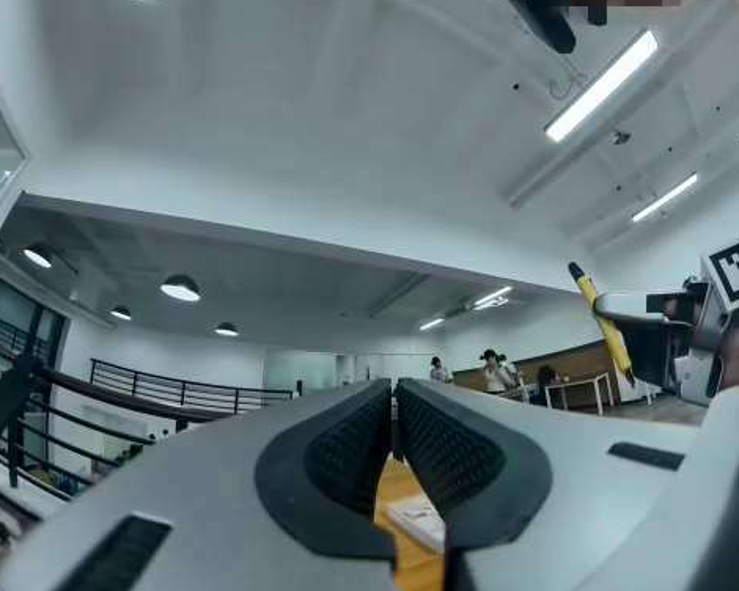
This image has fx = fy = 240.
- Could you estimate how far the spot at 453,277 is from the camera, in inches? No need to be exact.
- 92 inches
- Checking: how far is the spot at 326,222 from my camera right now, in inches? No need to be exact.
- 72 inches
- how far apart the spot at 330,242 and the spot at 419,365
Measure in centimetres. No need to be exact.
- 661 centimetres
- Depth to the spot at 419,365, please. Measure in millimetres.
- 7517 millimetres
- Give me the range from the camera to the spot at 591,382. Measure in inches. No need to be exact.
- 156 inches
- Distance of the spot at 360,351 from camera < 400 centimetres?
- no
